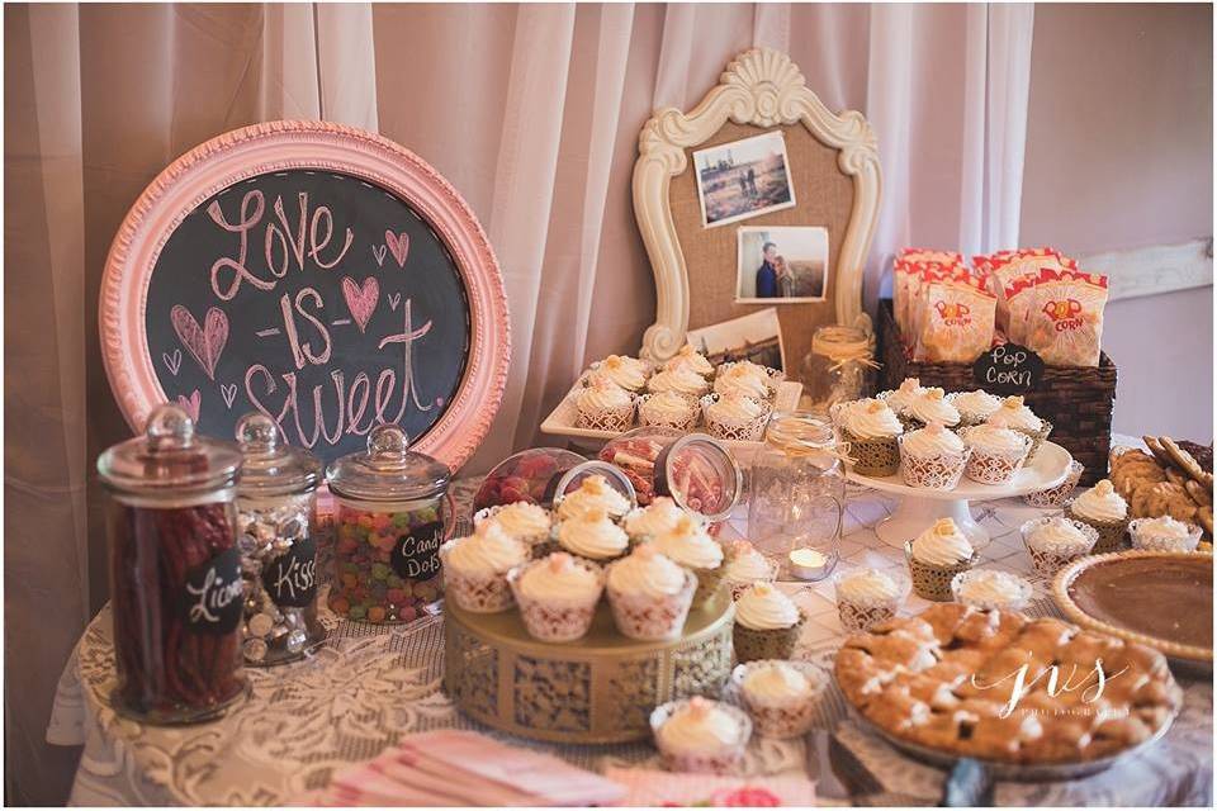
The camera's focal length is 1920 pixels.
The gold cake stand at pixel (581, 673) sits 149.9 cm from the camera.
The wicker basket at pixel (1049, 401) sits 204.7 cm from the camera.
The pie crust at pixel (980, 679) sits 154.3 cm from the camera.
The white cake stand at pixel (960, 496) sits 185.5 cm from the camera.
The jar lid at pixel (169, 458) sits 149.1 cm from the camera.
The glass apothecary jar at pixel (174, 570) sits 149.2 cm from the camera.
